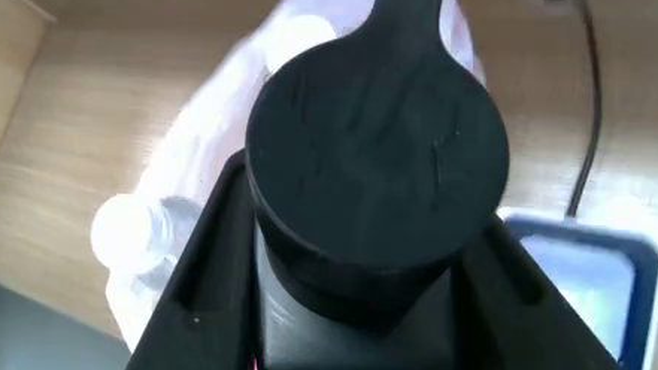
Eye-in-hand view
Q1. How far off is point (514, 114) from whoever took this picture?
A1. roughly 403 millimetres

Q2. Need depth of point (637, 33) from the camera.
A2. roughly 388 millimetres

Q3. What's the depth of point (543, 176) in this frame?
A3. roughly 386 millimetres

